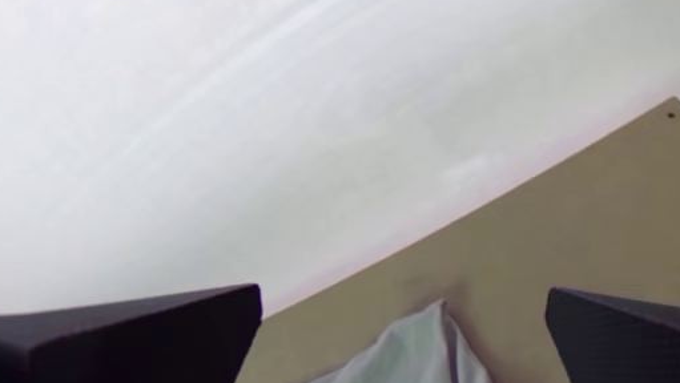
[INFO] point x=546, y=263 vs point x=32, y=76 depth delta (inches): 2.4
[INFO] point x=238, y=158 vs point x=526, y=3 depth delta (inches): 2.1
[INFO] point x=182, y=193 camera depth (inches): 15.3
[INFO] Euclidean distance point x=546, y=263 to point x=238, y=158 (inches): 10.6
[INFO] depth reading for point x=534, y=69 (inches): 14.5
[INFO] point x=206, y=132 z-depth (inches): 13.9
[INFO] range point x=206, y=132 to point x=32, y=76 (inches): 6.0
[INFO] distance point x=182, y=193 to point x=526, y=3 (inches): 13.0
